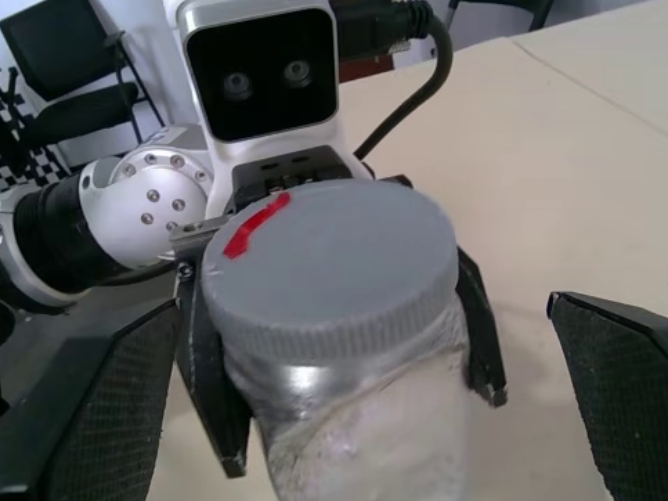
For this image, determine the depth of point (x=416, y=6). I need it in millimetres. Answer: 167 mm
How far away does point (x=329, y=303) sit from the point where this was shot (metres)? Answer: 0.086 m
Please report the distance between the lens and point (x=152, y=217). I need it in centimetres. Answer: 26.2 cm
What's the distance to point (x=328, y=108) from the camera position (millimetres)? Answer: 175 mm
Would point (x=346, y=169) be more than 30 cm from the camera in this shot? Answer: No
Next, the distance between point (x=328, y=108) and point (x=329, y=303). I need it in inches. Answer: 4.1 in
